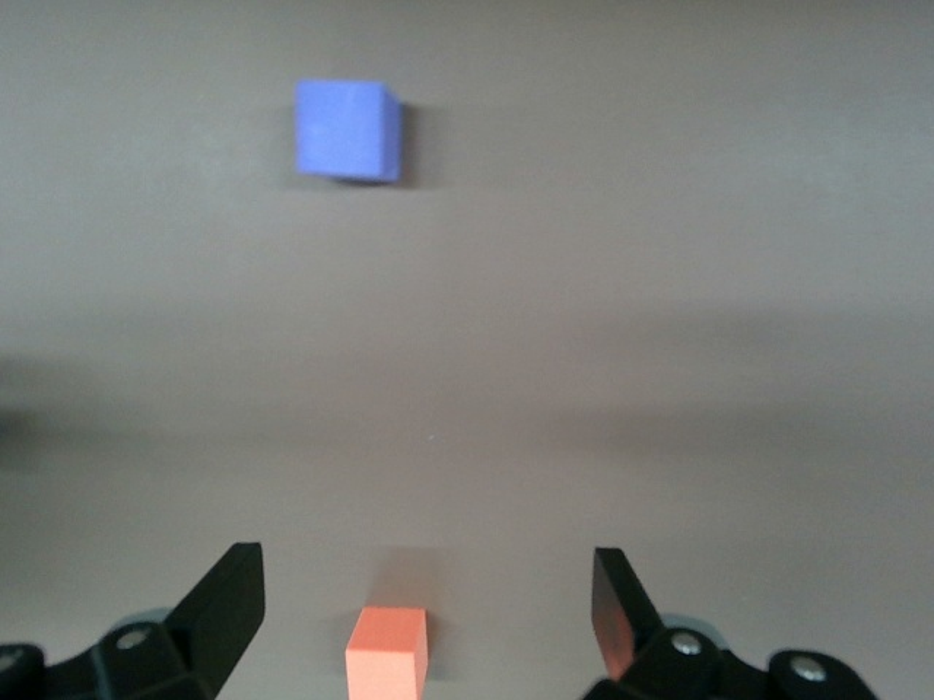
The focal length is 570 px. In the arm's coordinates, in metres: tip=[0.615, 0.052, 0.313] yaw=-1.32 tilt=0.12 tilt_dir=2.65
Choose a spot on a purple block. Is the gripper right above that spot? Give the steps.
Purple block: at (346, 130)
Going straight down, the gripper lands at: (485, 346)
Gap right in the image ≈ -0.089 m
Gap up in the image ≈ 0.163 m
Image right, in the arm's axes = (cos(yaw), sin(yaw)) = (cos(-1.32), sin(-1.32)) = (0.248, -0.969)
Image up, in the arm's axes = (-sin(yaw), cos(yaw)) = (0.969, 0.248)
Move = gap right · image right + gap up · image up = -0.089 · (0.248, -0.969) + 0.163 · (0.969, 0.248) = (0.136, 0.127) m
Target = tip + move = (0.615, 0.052) + (0.136, 0.127) = (0.751, 0.179) m
Distance to move = √(0.136² + 0.127²) = 0.186 m
Lined up (within 0.02 m)? 0.186 ≥ 0.02, so no
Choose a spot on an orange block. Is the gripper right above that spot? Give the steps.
Orange block: at (387, 648)
Going straight down, the gripper lands at: (485, 346)
Gap right in the image ≈ -0.086 m
Gap up in the image ≈ -0.262 m
Image right, in the arm's axes = (cos(yaw), sin(yaw)) = (cos(-1.32), sin(-1.32)) = (0.248, -0.969)
Image up, in the arm's axes = (-sin(yaw), cos(yaw)) = (0.969, 0.248)
Move = gap right · image right + gap up · image up = -0.086 · (0.248, -0.969) + (-0.262) · (0.969, 0.248) = (-0.275, 0.018) m
Target = tip + move = (0.615, 0.052) + (-0.275, 0.018) = (0.340, 0.070) m
Distance to move = √((-0.275)² + 0.018²) = 0.276 m
Lined up (within 0.02 m)? 0.276 ≥ 0.02, so no
